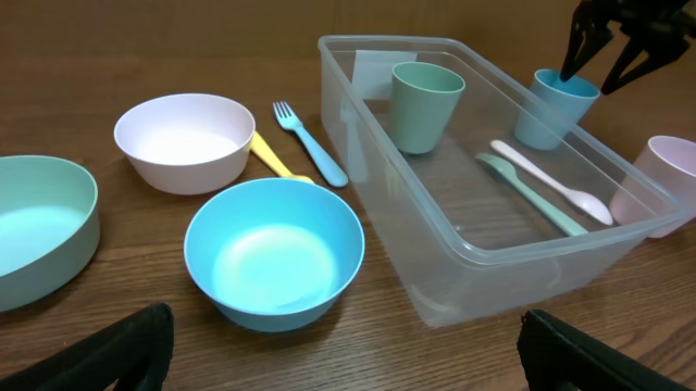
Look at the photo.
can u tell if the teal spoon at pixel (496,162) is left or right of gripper right
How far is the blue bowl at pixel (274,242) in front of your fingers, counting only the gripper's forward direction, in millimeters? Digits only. 169
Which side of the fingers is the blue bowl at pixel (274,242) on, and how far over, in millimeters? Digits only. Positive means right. -60
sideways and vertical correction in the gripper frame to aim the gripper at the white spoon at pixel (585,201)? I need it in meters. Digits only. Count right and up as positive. +0.194, -0.058
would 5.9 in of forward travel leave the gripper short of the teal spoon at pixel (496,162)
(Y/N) Y.
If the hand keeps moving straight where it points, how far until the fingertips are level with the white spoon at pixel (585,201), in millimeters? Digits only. 185
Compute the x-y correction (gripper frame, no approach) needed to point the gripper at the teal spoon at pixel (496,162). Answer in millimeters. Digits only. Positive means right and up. +173, -74
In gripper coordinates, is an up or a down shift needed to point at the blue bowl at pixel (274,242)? down
